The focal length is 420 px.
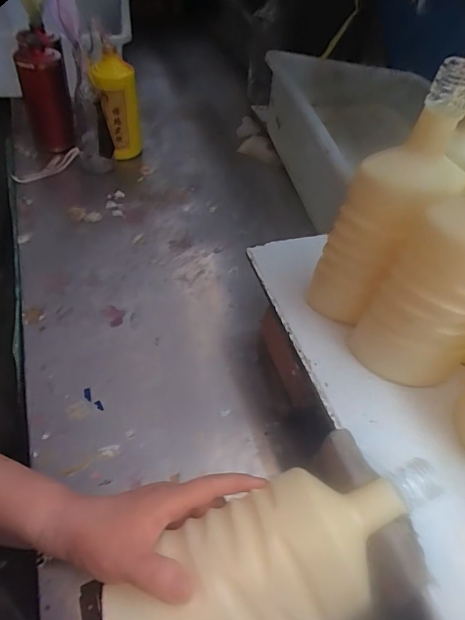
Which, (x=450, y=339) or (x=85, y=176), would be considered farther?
(x=85, y=176)

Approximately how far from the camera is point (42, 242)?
642mm

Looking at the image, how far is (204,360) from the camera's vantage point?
0.55 m

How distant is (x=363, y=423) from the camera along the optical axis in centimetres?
39.1

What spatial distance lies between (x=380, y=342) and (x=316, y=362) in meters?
0.07

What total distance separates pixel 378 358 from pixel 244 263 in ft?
0.98

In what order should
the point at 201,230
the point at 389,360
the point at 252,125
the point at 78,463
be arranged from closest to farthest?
1. the point at 389,360
2. the point at 78,463
3. the point at 201,230
4. the point at 252,125

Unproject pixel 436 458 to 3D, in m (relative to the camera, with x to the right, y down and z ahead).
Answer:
(0.179, 0.131, 0.373)

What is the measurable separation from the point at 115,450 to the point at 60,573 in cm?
12.1

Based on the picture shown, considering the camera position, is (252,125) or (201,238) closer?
(201,238)

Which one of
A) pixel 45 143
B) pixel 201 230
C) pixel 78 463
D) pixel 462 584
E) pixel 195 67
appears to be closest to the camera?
pixel 462 584

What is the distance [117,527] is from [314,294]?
0.29 metres

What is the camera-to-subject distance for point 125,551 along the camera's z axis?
0.972 feet

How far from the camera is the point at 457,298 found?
0.34 m

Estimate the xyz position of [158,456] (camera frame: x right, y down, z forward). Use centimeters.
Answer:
(-8.3, 16.3, 47.2)

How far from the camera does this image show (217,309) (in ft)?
2.03

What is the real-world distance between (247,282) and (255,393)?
185mm

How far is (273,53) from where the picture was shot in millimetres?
728

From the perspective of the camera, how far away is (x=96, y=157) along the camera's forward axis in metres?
0.75

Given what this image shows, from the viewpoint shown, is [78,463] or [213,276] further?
[213,276]

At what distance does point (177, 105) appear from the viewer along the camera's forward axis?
0.98 m

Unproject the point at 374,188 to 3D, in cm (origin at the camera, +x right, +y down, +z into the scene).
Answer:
(11.7, -10.0, 34.9)

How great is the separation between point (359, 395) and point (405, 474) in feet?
0.33
